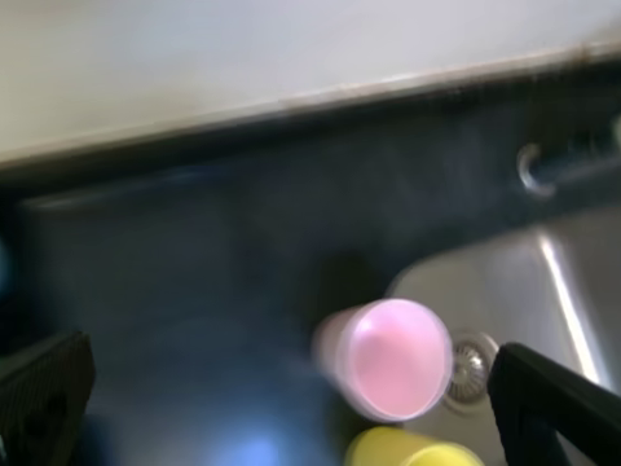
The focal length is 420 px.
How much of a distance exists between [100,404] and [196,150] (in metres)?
0.20

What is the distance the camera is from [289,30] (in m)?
0.23

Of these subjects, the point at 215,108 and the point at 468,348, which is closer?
the point at 215,108

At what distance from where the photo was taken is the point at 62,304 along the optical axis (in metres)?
0.29

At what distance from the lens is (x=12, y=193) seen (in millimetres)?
269

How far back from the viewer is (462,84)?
0.42 meters

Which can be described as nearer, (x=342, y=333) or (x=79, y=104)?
(x=79, y=104)

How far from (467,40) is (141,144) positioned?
0.26 metres

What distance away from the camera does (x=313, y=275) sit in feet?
1.20

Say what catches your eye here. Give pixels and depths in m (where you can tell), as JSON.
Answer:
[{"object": "yellow cup", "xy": [408, 449]}, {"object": "pink cup", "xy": [390, 360], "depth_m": 0.298}]

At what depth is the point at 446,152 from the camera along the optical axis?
17.87 inches

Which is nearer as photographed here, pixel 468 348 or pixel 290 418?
pixel 290 418

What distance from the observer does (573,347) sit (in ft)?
1.54

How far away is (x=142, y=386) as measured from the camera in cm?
29.8

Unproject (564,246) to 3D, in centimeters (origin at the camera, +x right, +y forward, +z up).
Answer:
(28.0, 49.3, -1.5)

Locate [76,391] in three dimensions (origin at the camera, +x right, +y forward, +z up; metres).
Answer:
(-0.051, 0.086, -0.035)

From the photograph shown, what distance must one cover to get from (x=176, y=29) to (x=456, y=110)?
13.79 inches

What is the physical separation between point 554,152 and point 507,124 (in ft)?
0.24
